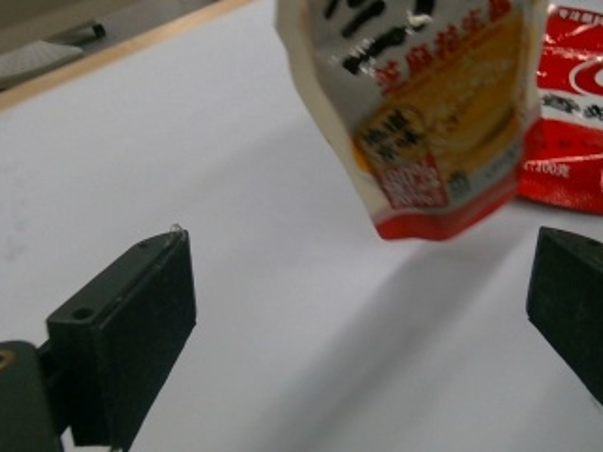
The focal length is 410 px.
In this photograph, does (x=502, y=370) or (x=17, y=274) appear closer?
(x=502, y=370)

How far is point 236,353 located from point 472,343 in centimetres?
10.5

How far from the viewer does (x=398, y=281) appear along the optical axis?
0.200 m

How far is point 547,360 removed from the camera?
165 millimetres

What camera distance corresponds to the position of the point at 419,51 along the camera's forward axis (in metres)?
0.115

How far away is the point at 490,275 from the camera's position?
0.637 ft

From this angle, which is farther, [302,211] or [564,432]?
[302,211]

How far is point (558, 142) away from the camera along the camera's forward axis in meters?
0.216

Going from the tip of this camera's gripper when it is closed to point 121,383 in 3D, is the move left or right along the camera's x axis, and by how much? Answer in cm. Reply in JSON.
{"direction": "left", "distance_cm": 4.4}

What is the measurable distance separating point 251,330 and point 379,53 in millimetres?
134

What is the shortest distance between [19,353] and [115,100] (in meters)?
0.332

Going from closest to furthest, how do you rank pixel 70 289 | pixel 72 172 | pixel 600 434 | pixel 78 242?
pixel 600 434 → pixel 70 289 → pixel 78 242 → pixel 72 172

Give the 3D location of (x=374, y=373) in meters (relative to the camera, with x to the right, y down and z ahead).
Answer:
(0.031, 0.063, 0.172)

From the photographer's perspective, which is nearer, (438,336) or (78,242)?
(438,336)

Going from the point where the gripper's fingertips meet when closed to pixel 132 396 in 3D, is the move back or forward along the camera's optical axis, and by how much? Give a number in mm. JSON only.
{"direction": "back", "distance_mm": 42}

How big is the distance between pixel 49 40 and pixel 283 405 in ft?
6.510

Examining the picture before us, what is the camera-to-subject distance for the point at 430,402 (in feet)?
0.530

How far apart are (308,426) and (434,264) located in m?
0.097

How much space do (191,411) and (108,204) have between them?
152 millimetres

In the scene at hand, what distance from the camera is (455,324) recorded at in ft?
0.593

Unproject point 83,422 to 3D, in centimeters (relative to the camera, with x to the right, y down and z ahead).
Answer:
(-3.4, 3.1, 6.5)

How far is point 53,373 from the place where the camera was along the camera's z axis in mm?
62

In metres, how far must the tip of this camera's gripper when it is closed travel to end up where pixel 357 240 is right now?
0.108

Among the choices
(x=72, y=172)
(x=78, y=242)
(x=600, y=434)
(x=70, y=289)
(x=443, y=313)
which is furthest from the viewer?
(x=72, y=172)

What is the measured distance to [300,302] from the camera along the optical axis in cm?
20.0

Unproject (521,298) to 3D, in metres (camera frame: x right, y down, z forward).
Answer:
(0.102, 0.034, 0.184)

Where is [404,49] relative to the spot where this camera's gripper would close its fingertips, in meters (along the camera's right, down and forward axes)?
(0.015, -0.057, 0.001)
